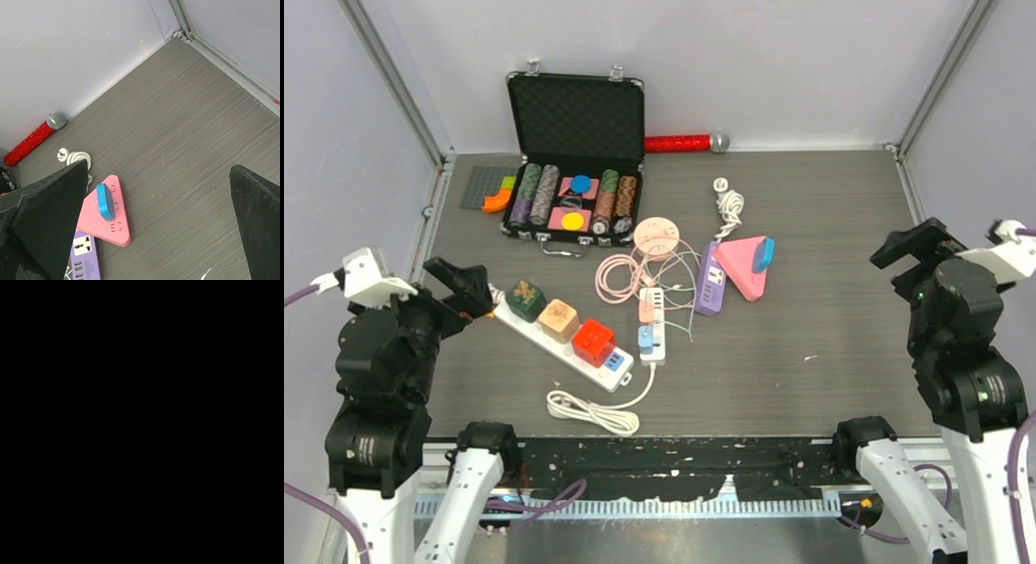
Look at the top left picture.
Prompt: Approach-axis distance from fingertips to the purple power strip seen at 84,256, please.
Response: Around 54 mm

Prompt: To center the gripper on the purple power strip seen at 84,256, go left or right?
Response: Left

